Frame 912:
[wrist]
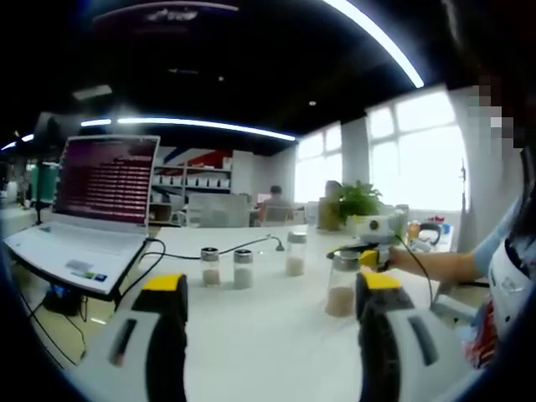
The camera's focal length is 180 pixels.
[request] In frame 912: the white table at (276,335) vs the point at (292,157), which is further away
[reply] the point at (292,157)
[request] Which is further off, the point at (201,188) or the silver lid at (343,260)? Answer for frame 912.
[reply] the point at (201,188)
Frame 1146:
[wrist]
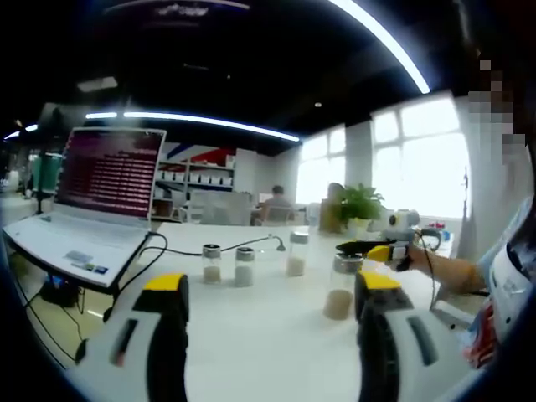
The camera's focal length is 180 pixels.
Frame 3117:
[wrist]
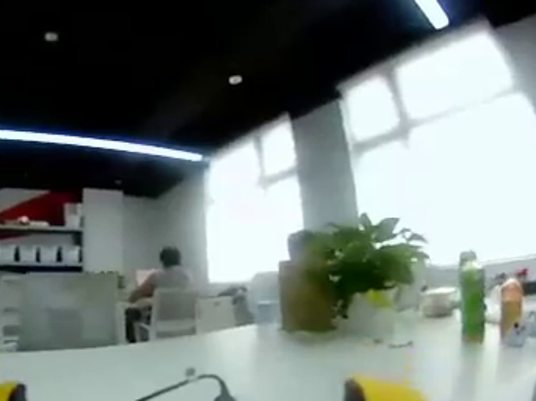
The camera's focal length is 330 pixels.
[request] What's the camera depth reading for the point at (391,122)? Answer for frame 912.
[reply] 7.1 ft
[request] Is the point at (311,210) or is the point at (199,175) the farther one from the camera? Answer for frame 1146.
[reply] the point at (199,175)
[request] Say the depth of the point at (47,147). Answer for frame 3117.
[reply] 12.5 ft
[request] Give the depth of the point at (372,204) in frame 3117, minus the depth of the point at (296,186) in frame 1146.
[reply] -6.5 ft
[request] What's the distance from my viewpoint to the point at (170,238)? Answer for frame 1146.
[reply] 2.2 ft
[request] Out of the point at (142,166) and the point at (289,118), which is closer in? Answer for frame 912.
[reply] the point at (142,166)
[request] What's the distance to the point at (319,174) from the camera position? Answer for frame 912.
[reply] 12.8 ft
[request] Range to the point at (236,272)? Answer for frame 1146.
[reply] 1.3 ft
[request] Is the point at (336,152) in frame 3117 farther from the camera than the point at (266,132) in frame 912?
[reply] no
